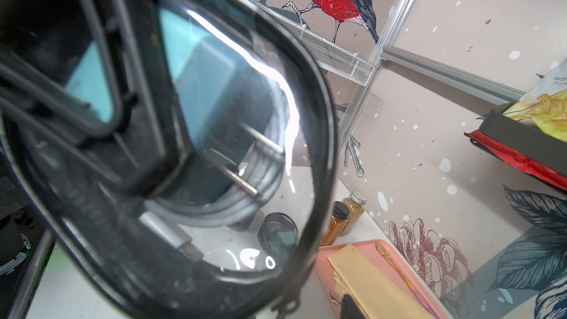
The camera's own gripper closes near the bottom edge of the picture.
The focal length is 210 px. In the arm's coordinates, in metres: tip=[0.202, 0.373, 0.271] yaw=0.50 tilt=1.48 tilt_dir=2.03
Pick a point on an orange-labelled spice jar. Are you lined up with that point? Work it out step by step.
Orange-labelled spice jar: pixel (340, 209)
Going straight down, the gripper lands: below the image
Offset right in the image ≈ 0.159 m
Offset up in the image ≈ 0.312 m
Image right, in the arm's axes = (cos(yaw), sin(yaw)) = (cos(0.50), sin(0.50)) = (0.878, 0.479)
Image up, in the arm's axes = (-sin(yaw), cos(yaw)) = (-0.479, 0.878)
Move = offset right × image right + offset up × image up = 0.159 × (0.878, 0.479) + 0.312 × (-0.479, 0.878) = (-0.010, 0.350) m
New position = tip + move = (0.202, 0.373) + (-0.010, 0.350) = (0.192, 0.723) m
Length of the move = √((-0.010)² + 0.350²) = 0.350 m
Lined up (within 0.02 m)? 0.350 ≥ 0.02, so no
